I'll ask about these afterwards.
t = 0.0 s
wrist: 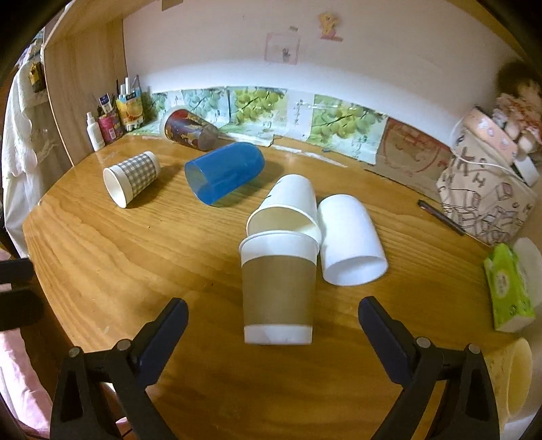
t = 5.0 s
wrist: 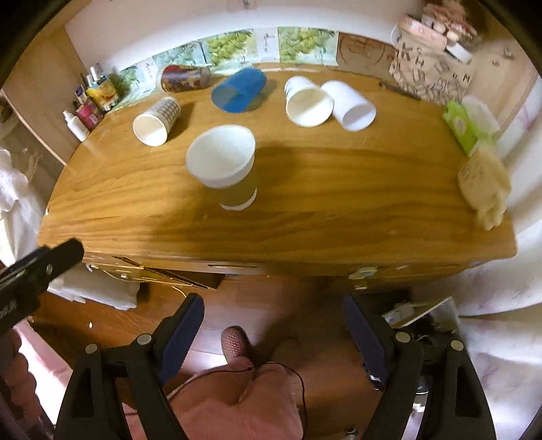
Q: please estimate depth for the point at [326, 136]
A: The camera sees the point at [326, 136] at a depth of 29.0 centimeters.
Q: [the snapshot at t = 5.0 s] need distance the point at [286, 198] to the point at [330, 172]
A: The 3D distance between the point at [286, 198] and the point at [330, 172] comes to 7.4 centimeters.
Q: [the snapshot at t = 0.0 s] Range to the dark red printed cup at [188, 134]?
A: The distance from the camera to the dark red printed cup at [188, 134] comes out to 33.7 centimeters.
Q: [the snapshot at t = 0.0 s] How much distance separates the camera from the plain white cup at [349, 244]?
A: The camera is separated from the plain white cup at [349, 244] by 18.0 centimeters.
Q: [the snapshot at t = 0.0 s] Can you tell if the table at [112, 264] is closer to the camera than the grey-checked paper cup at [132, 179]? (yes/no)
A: Yes
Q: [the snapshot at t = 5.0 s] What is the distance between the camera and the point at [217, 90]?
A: The point at [217, 90] sits 27.8 centimeters from the camera.
